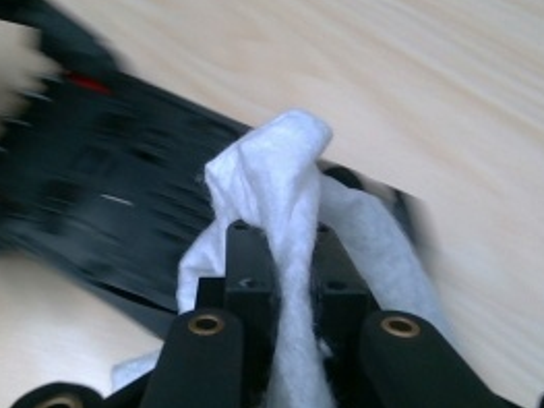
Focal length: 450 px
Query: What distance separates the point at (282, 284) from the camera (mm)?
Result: 85 millimetres
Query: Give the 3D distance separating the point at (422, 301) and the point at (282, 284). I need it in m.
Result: 0.034 metres
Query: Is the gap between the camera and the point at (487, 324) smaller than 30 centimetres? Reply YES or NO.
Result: YES
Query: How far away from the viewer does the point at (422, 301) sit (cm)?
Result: 9.9 centimetres
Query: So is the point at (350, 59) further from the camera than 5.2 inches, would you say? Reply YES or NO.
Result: YES
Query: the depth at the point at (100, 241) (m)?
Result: 0.125 metres
